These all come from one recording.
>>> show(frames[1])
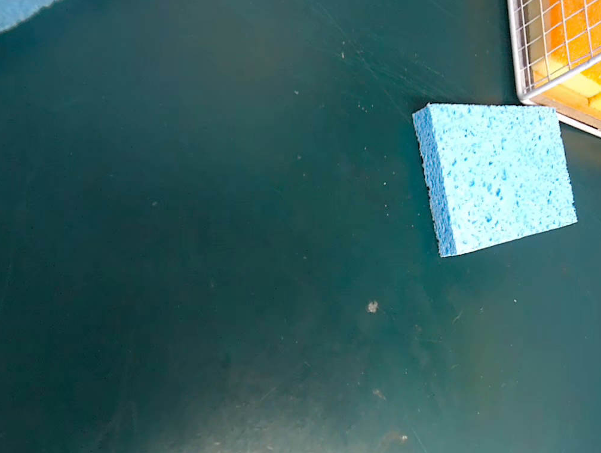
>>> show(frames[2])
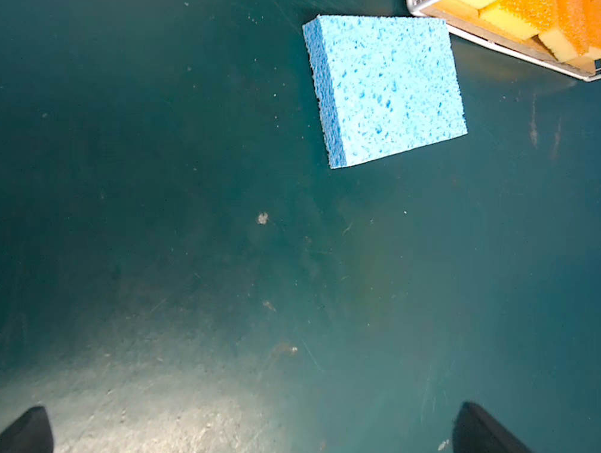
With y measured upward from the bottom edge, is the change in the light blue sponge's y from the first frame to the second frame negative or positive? positive
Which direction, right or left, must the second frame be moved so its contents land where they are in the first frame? right
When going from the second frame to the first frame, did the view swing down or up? up
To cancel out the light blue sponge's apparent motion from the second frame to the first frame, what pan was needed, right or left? right
